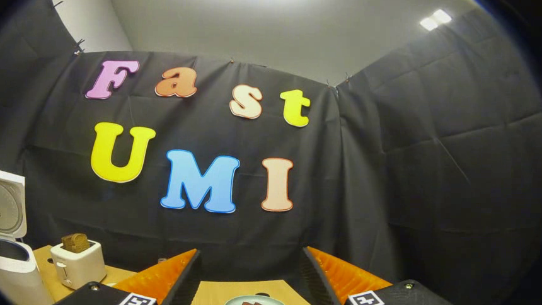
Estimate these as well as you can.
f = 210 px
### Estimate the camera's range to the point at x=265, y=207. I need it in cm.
92.1 centimetres

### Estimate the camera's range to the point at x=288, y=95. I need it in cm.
119.8 centimetres

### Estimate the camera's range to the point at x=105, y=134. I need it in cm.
73.7 centimetres

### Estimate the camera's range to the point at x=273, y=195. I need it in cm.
95.0 centimetres

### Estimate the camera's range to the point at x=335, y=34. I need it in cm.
187.7 centimetres

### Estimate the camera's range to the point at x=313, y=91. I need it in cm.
129.6 centimetres

